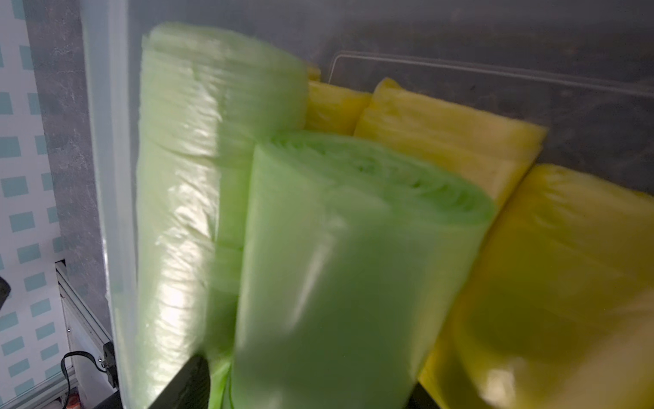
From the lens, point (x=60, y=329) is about 53.4 centimeters away.
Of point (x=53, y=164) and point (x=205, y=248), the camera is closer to point (x=205, y=248).
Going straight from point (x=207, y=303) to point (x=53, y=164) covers 47.7 centimeters.
